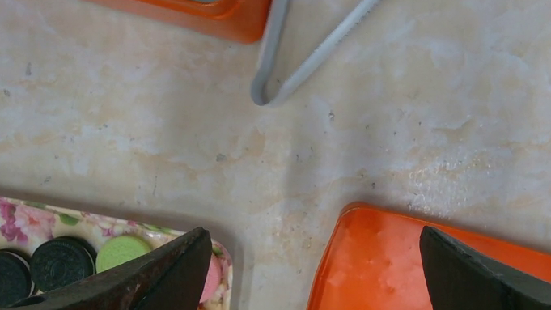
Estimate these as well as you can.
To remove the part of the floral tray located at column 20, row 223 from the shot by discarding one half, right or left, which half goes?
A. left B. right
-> A. left
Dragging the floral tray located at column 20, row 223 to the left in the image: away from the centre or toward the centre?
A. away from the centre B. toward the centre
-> A. away from the centre
